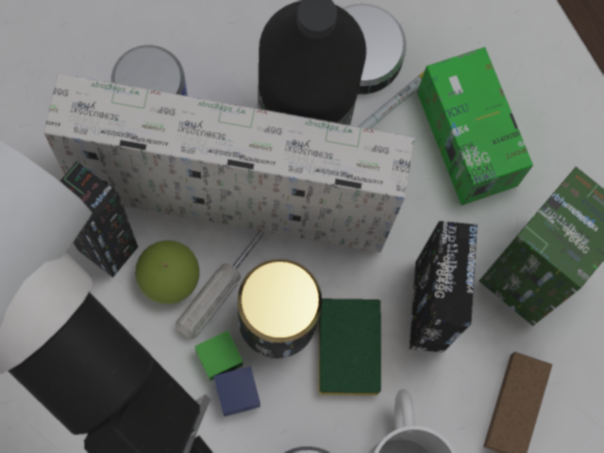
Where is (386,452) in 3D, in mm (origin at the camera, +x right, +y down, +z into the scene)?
(78, 209, 1250)

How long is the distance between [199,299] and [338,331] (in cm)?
13.3

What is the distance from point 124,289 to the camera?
128.1cm

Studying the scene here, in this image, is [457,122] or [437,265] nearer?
[437,265]

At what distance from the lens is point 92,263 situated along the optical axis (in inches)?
50.59

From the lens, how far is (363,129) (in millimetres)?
1107

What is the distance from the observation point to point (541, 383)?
1.251 meters

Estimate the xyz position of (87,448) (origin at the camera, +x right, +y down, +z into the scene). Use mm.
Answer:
(-133, 138, 836)

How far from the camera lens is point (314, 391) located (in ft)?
4.150

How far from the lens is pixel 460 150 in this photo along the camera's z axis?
1.245 meters

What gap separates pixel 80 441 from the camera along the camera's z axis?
4.088ft

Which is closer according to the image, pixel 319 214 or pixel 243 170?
pixel 243 170

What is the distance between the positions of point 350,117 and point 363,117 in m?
0.130

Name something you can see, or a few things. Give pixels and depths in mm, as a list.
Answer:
- pen (392,103): 1323 mm
- block (219,355): 1240 mm

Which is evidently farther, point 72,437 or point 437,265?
point 72,437

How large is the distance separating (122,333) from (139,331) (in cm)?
43.0

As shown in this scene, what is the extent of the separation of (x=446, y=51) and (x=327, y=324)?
30.7cm

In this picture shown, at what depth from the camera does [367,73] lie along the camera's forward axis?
4.274 feet
